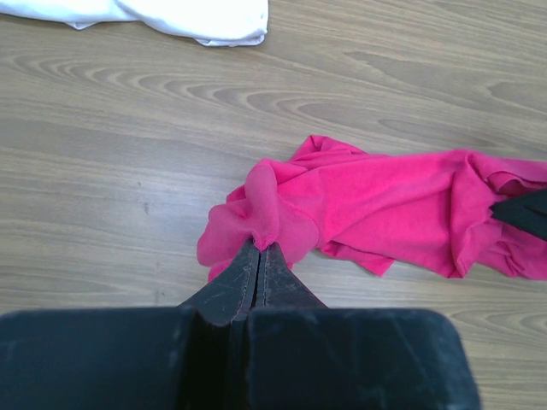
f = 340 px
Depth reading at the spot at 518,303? 15.5 inches
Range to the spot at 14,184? 12.4 inches
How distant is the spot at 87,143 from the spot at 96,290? 5.7 inches
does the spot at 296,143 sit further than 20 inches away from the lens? No
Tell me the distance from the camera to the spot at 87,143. 12.9 inches
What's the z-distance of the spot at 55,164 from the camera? 12.6 inches
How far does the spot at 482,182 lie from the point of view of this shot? 13.6 inches
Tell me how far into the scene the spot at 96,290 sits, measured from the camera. 12.5 inches
